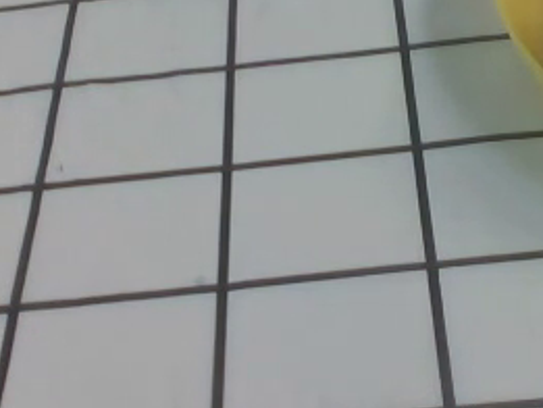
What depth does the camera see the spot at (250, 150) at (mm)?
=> 319
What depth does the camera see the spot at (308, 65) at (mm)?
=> 338
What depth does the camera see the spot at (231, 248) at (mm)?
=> 296
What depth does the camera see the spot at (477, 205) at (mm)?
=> 293
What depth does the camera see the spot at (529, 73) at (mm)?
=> 322
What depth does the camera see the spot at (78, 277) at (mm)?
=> 298
